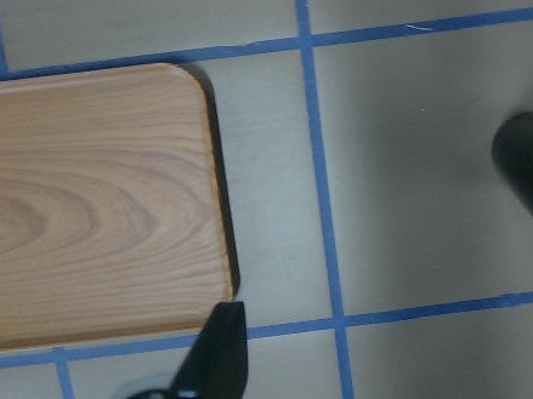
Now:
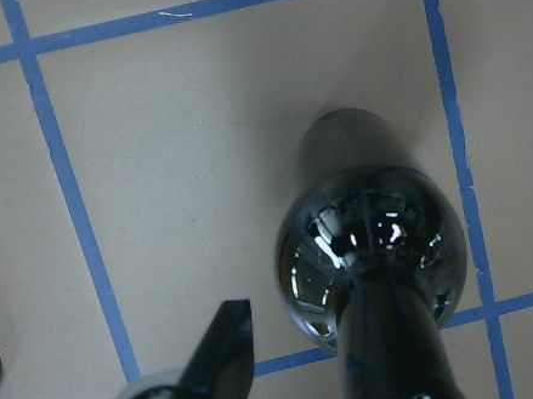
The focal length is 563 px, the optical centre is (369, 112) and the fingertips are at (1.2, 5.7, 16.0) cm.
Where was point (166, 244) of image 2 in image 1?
[380, 202]
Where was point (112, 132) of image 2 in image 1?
[356, 110]
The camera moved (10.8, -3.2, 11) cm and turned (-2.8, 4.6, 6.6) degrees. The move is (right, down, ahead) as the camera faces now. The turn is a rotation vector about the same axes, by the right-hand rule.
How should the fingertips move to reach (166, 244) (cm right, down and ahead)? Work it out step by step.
Match in image 1: (380, 202)
Lens distortion: small
With the camera's turn undone = (380, 202) rotated by (2.8, -4.6, -6.6) degrees = (344, 175)
Parallax in x = 344 − 166 = 178 px
Pixels from centre = 344 − 369 = -25 px
Depth = (focal length × move right − pixels from centre × move ahead) ÷ parallax = (563 × 10.8 − (-25) × 11) ÷ 178 = (6080.4 − (-275)) ÷ 178 = 6355.4 ÷ 178 = 35.7 cm
Right of the camera = (x − centre x) × depth ÷ focal length = (166 − 369) × 35.7 ÷ 563 = -12.9 cm
Down from the camera = (y − centre y) × depth ÷ focal length = (244 − 112) × 35.7 ÷ 563 = 8.4 cm
Offset = (right, down, depth) − fingertips = (-12.9, 8.4, 35.7) − (1.2, 5.7, 16.0) = (-14.1, 2.7, 19.7) cm
Between the fingers? no
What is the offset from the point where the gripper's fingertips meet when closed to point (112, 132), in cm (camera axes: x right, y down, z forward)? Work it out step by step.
Match in image 1: (356, 110)
Lens distortion: small
With the camera's turn undone = (356, 110) rotated by (2.8, -4.6, -6.6) degrees = (309, 87)
Parallax in x = 309 − 112 = 197 px
Pixels from centre = 309 − 369 = -60 px
Depth = (focal length × move right − pixels from centre × move ahead) ÷ parallax = (563 × 10.8 − (-60) × 11) ÷ 197 = (6080.4 − (-660)) ÷ 197 = 6740.4 ÷ 197 = 34.2 cm
Right of the camera = (x − centre x) × depth ÷ focal length = (112 − 369) × 34.2 ÷ 563 = -15.6 cm
Down from the camera = (y − centre y) × depth ÷ focal length = (132 − 112) × 34.2 ÷ 563 = 1.2 cm
Offset = (right, down, depth) − fingertips = (-15.6, 1.2, 34.2) − (1.2, 5.7, 16.0) = (-16.8, -4.5, 18.2) cm
Between the fingers? no
